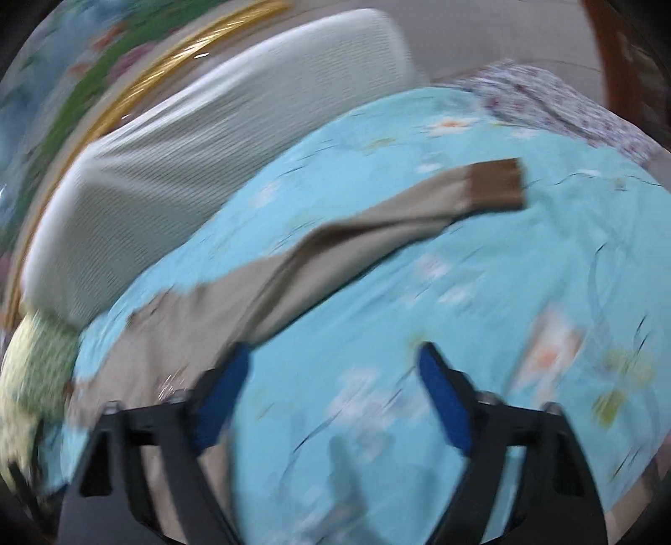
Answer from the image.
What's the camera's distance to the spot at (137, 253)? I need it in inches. 18.5 in.
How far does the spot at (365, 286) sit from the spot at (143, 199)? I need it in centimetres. 50.4 cm.
